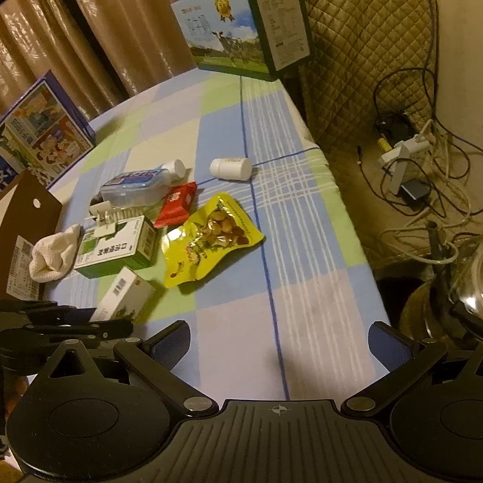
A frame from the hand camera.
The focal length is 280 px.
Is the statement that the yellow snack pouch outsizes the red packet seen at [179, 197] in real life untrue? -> No
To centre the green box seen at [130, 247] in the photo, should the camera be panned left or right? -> Left
